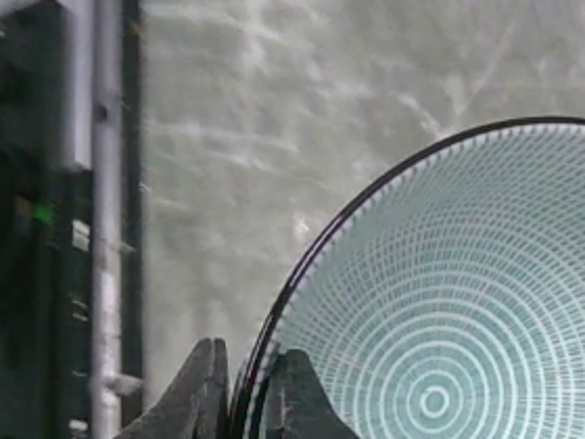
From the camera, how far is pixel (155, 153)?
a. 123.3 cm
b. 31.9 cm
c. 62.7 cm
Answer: b.
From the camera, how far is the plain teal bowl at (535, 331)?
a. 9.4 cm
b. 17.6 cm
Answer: b.
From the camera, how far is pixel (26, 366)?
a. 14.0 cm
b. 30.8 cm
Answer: b.
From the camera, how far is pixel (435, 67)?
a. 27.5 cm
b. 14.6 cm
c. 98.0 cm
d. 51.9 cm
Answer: a.
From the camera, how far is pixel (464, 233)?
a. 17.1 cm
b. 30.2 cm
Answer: a.
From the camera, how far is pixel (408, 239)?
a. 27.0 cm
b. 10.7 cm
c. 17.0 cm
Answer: c.
